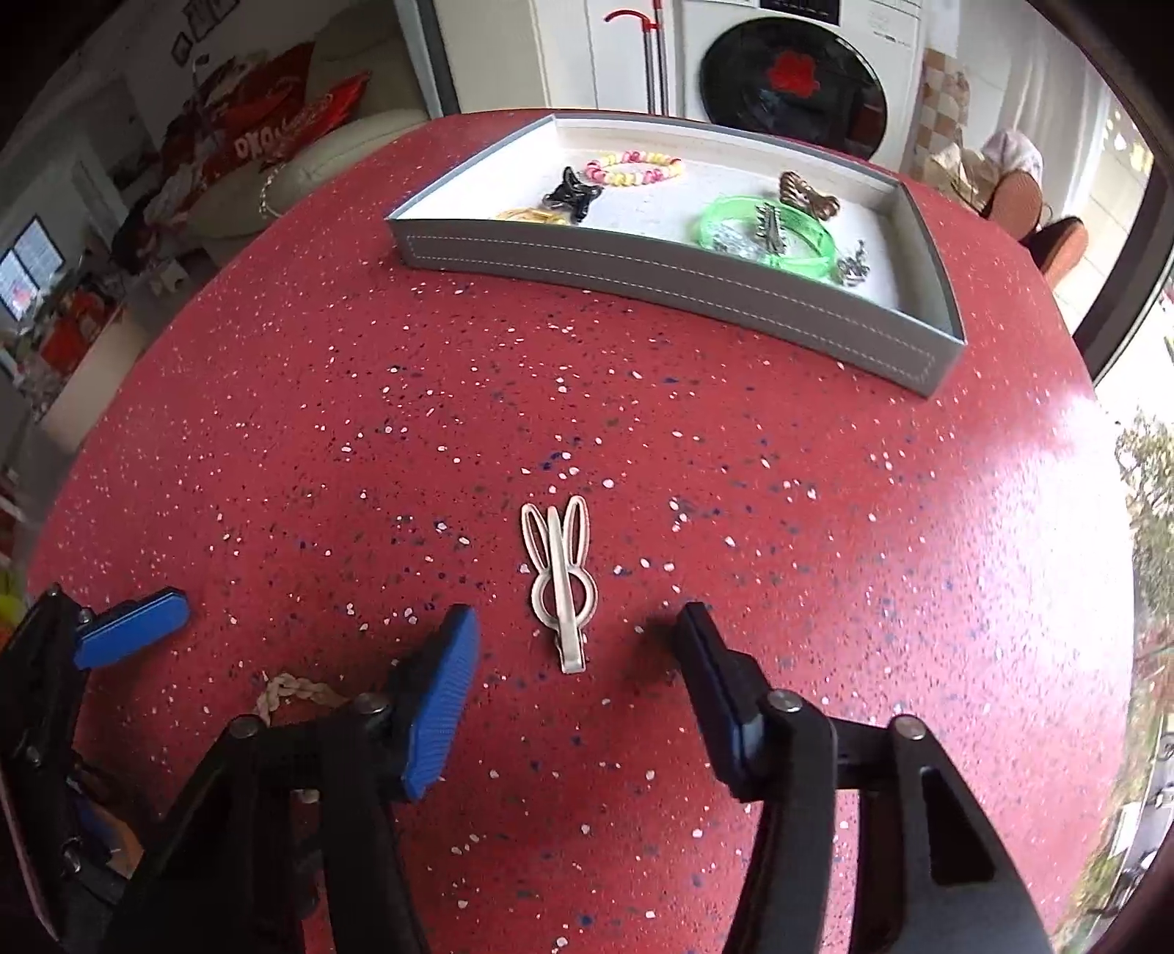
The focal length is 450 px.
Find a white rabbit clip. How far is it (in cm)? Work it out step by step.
Pixel: (556, 544)
Opposite edges: (531, 590), (594, 582)
Size in pixels = √((594 - 531)² + (590 - 582)²) = 64 px
Real size ≈ 1.9 cm
Depth = focal length · real size / size in pixels = 450 · 1.9 / 64 = 13.4 cm
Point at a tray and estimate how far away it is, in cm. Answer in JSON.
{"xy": [899, 326], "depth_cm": 13.4}
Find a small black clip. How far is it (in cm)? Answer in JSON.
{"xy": [577, 194], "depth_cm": 21.9}
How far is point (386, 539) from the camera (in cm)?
15.0
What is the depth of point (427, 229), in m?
0.195
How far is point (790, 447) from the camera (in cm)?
15.0
